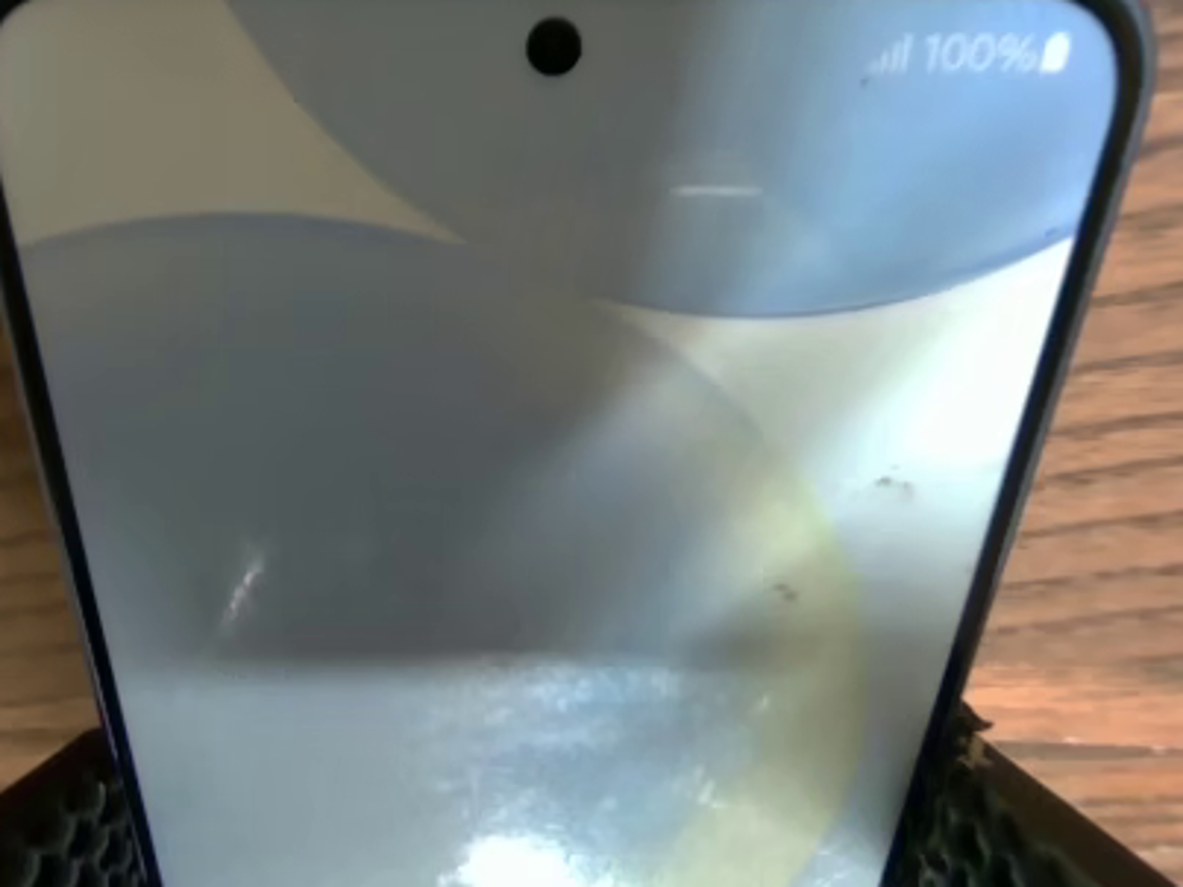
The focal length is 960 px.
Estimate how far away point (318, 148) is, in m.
0.06
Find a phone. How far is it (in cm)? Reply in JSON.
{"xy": [544, 262], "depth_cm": 6.6}
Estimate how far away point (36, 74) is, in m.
0.06
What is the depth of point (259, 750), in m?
0.09
